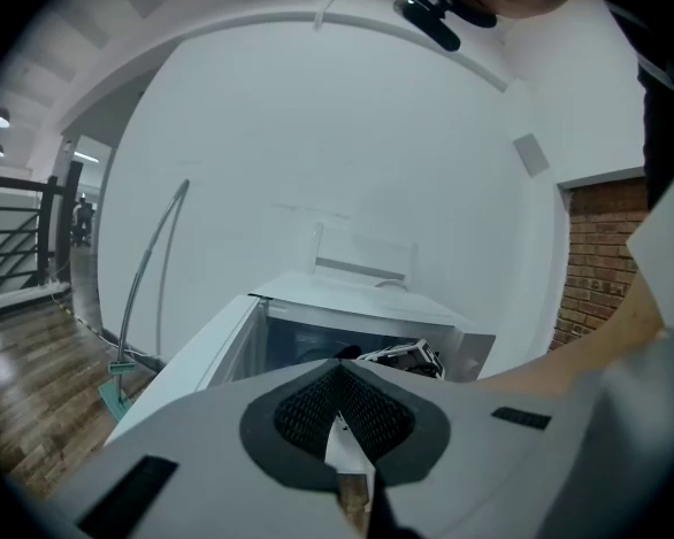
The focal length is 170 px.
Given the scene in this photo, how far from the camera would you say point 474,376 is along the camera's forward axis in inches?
9.90

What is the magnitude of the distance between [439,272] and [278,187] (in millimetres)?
672

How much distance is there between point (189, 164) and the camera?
517mm

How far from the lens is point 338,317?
0.851 feet

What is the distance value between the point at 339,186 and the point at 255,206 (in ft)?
0.982

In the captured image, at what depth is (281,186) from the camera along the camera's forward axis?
0.558 m

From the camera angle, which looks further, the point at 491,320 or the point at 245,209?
the point at 491,320

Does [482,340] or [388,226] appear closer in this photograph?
[482,340]

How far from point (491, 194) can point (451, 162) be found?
0.257m

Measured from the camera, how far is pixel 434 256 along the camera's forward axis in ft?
2.000

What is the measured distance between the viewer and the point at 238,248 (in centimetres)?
56.4

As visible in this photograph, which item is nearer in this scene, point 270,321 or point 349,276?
point 270,321

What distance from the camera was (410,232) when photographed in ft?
1.956

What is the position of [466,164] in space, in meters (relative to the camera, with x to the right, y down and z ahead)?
(0.563, -0.462, 0.592)

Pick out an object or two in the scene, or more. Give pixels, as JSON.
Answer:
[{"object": "microwave", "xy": [358, 300]}]

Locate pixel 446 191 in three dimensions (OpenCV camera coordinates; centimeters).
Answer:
(43.6, -31.4, 59.5)

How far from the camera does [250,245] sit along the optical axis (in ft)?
1.856

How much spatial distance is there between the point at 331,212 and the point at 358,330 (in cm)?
43.0
